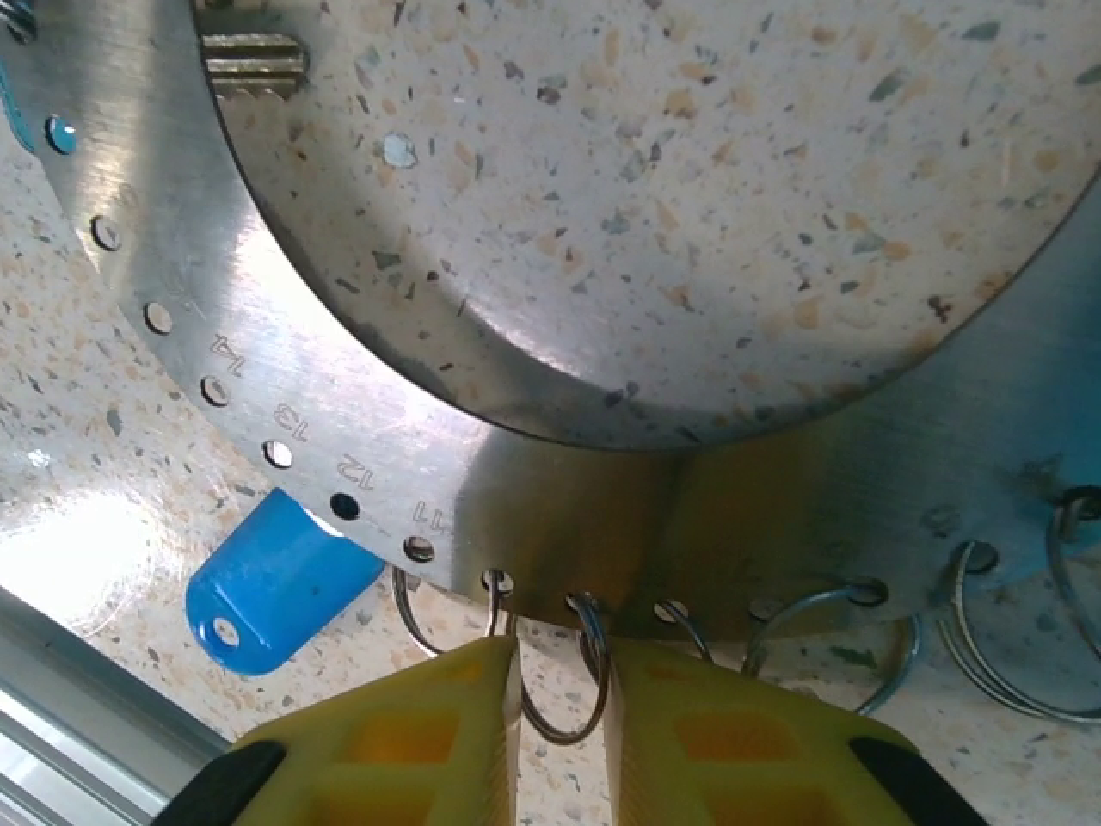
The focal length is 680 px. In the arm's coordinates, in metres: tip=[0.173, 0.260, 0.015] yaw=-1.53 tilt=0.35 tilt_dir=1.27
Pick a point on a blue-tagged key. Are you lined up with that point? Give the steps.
Blue-tagged key: pixel (284, 577)
Going straight down, the gripper lands at: (577, 641)
Gap right in the picture ≈ -0.046 m
Gap up in the picture ≈ 0.005 m
Picture right, in the arm's axes = (cos(yaw), sin(yaw)) = (cos(-1.53), sin(-1.53)) = (0.041, -0.999)
Picture up, in the arm's axes = (-sin(yaw), cos(yaw)) = (0.999, 0.041)
Move = gap right × picture right + gap up × picture up = -0.046 × (0.041, -0.999) + 0.005 × (0.999, 0.041) = (0.003, 0.046) m
Target = tip + move = (0.173, 0.260) + (0.003, 0.046) = (0.176, 0.306) m
Distance to move = √(0.003² + 0.046²) = 0.046 m
Lined up (within 0.02 m)? 0.046 ≥ 0.02, so no
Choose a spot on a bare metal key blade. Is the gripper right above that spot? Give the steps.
Bare metal key blade: pixel (255, 62)
Going straight down, the gripper lands at: (577, 641)
Gap right in the picture ≈ -0.041 m
Gap up in the picture ≈ 0.078 m
Picture right, in the arm's axes = (cos(yaw), sin(yaw)) = (cos(-1.53), sin(-1.53)) = (0.041, -0.999)
Picture up, in the arm's axes = (-sin(yaw), cos(yaw)) = (0.999, 0.041)
Move = gap right × picture right + gap up × picture up = -0.041 × (0.041, -0.999) + 0.078 × (0.999, 0.041) = (0.076, 0.044) m
Target = tip + move = (0.173, 0.260) + (0.076, 0.044) = (0.249, 0.304) m
Distance to move = √(0.076² + 0.044²) = 0.088 m
Lined up (within 0.02 m)? 0.088 ≥ 0.02, so no
